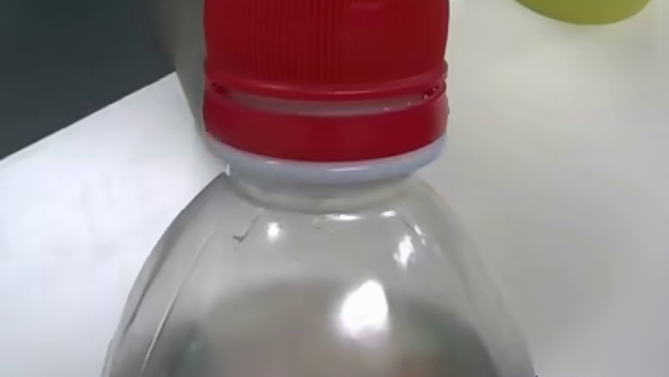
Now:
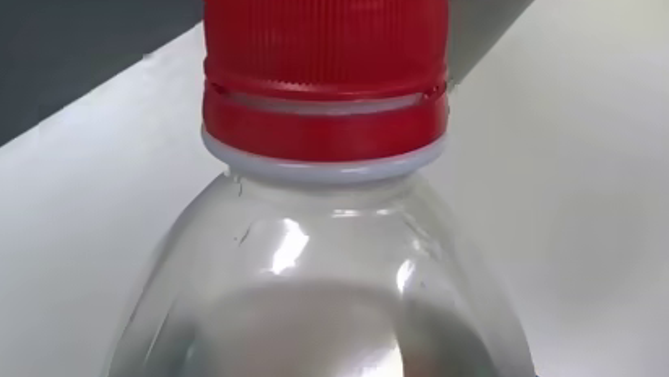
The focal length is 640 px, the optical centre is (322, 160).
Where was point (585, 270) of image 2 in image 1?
[519, 321]
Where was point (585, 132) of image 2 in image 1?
[512, 186]
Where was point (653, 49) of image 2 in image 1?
[577, 112]
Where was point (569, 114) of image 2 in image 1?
[495, 170]
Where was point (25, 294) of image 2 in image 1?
out of view
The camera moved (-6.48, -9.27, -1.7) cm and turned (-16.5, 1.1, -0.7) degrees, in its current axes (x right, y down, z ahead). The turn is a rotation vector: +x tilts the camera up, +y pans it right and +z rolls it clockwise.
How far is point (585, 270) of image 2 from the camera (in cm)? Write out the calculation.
Same point in image 1: (519, 321)
Lens distortion: small
Corrected for the turn = (519, 321) rotated by (16.5, -1.1, 0.7) degrees = (499, 135)
Shift in y = 135 - 270 = -135 px
Pixels from centre = 135 - 160 = -25 px
Depth = (focal length · move down - pixels from centre · move ahead) / shift = (640 · (-9.27) - (-25) · (-1.7)) / (-135) = (-5932.8 - 42.5) / (-135) = -5975.3 / (-135) = 44.3 cm
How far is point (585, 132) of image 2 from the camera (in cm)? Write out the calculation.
Same point in image 1: (512, 186)
Lens distortion: small
Corrected for the turn = (512, 186) rotated by (16.5, -1.1, 0.7) degrees = (505, 1)
Shift in y = 1 - 132 = -131 px
Pixels from centre = 1 - 160 = -159 px
Depth = (focal length · move down - pixels from centre · move ahead) / shift = (640 · (-9.27) - (-159) · (-1.7)) / (-131) = (-5932.8 - 270.3) / (-131) = -6203.1 / (-131) = 47.4 cm
